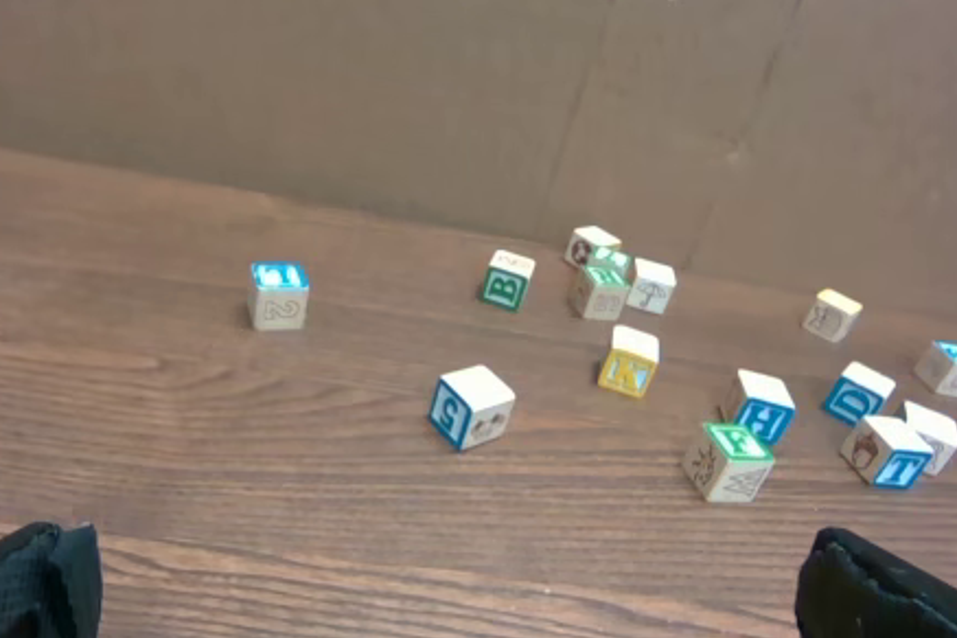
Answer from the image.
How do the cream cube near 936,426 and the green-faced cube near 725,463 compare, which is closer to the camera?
the green-faced cube
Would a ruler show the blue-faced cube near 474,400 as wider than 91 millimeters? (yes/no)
no
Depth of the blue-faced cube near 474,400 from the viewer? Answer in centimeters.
36.6 centimeters
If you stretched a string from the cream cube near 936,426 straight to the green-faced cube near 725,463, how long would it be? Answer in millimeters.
175 millimeters
